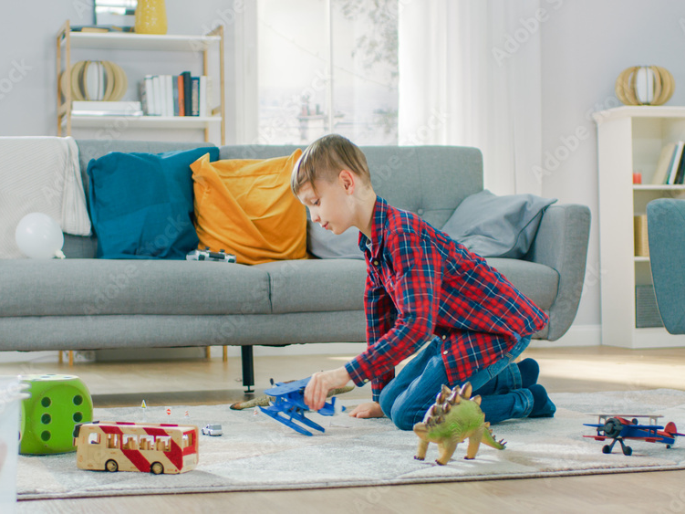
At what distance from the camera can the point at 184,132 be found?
157 inches

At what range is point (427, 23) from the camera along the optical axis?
4.08 m

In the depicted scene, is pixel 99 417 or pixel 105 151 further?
pixel 105 151

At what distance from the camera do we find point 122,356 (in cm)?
360

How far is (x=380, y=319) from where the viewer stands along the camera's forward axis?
176 centimetres

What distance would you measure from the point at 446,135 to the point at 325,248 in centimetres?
157

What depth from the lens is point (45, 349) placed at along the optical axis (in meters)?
2.19

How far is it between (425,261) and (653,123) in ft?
10.3

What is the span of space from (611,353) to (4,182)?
2.67m

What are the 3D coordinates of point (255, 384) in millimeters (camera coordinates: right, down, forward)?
(-299, 440, 2790)

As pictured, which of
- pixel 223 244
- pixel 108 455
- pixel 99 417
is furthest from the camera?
pixel 223 244

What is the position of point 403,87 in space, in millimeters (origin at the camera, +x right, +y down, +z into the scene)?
(308, -857, 4097)

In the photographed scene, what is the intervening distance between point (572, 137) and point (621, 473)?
3.11 m

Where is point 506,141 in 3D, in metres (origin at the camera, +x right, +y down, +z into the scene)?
(0.82, -0.58, 4.07)

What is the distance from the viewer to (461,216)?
2.83 metres

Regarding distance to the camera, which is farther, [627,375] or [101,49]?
[101,49]

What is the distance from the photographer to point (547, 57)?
424 centimetres

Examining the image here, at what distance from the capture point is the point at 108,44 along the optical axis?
3.77 m

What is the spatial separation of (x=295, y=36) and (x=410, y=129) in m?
0.75

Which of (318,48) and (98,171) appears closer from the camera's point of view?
(98,171)

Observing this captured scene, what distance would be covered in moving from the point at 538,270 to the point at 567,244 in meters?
0.12

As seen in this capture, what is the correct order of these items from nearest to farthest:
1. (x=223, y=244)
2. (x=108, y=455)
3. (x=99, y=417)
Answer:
(x=108, y=455) < (x=99, y=417) < (x=223, y=244)

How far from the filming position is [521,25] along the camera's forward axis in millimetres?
4146
